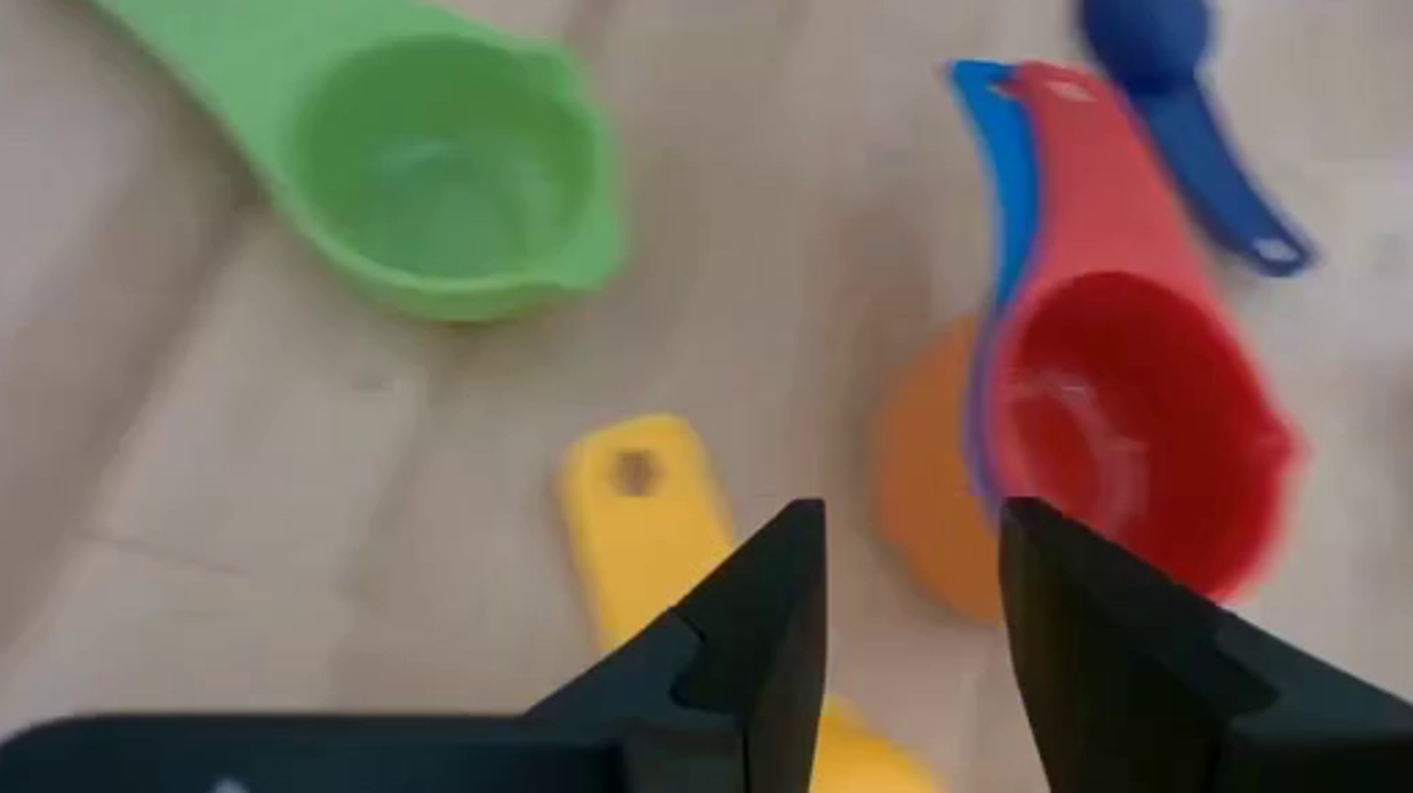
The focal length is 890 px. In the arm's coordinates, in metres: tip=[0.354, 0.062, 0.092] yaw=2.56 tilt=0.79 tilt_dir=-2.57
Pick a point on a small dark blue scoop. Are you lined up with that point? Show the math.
Small dark blue scoop: at (1150, 20)
Where the gripper would land if lowered vertically: (703, 606)
Error right in the image ≈ 0.137 m
Error up in the image ≈ 0.190 m
Image right, in the arm's axes = (cos(yaw), sin(yaw)) = (cos(2.56), sin(2.56)) = (-0.836, 0.549)
Image up, in the arm's axes = (-sin(yaw), cos(yaw)) = (-0.549, -0.836)
Move = error right · image right + error up · image up = 0.137 · (-0.836, 0.549) + 0.190 · (-0.549, -0.836) = (-0.219, -0.084) m
Target = tip + move = (0.354, 0.062) + (-0.219, -0.084) = (0.135, -0.022) m
Length of the move = √((-0.219)² + (-0.084)²) = 0.235 m
Lined up (within 0.02 m)? 0.235 ≥ 0.02, so no
